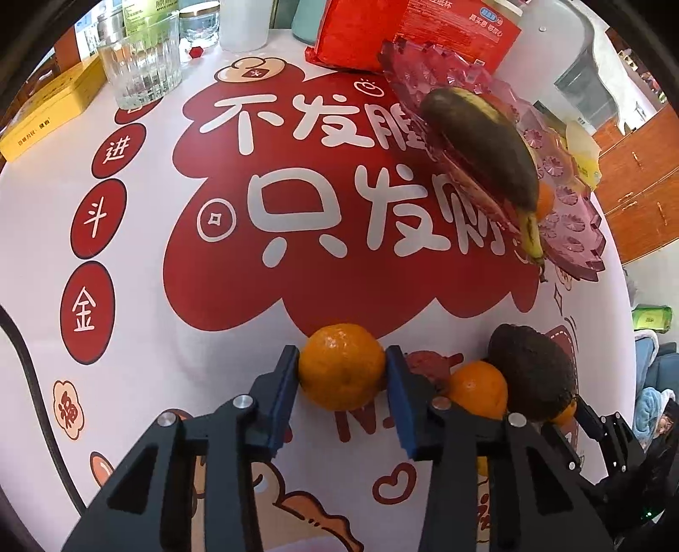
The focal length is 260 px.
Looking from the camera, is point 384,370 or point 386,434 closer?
point 384,370

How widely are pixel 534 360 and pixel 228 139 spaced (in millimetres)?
251

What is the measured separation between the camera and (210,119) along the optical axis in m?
0.159

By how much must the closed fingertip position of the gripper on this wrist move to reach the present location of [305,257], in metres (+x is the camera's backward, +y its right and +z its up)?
(-0.016, -0.018, 0.052)

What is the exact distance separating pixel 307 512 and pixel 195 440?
9.5cm

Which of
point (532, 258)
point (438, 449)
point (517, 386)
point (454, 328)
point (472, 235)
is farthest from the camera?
point (472, 235)

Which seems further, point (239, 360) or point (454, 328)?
point (454, 328)

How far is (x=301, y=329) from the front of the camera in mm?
136

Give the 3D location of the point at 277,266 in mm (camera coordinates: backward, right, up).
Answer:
(-142, -33, 12)

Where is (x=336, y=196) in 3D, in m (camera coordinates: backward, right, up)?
(-0.163, -0.001, 0.060)

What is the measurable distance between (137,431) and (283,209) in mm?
159

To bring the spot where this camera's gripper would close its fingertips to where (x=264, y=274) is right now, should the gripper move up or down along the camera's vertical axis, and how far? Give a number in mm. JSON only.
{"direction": "up", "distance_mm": 42}

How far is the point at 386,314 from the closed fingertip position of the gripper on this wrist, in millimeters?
39

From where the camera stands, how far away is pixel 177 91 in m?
0.161

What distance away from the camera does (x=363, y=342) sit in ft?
0.356

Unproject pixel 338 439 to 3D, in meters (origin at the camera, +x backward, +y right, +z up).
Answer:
(-0.124, 0.000, -0.081)

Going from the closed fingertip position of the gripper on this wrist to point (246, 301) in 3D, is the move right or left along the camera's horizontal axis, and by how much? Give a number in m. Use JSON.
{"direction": "left", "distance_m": 0.048}

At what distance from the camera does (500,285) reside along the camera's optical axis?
181 mm

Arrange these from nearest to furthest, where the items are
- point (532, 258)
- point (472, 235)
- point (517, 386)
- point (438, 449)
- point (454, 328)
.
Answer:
point (438, 449) → point (532, 258) → point (517, 386) → point (454, 328) → point (472, 235)

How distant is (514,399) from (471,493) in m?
0.116

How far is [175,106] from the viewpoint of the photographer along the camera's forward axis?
156 millimetres

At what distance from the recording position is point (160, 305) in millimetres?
119

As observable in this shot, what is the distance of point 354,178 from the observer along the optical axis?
17.1 centimetres

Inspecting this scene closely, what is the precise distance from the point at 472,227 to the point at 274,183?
0.509 feet

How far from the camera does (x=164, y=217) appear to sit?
132 millimetres

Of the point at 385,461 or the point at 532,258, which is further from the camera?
the point at 385,461

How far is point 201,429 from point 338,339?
6.4 centimetres
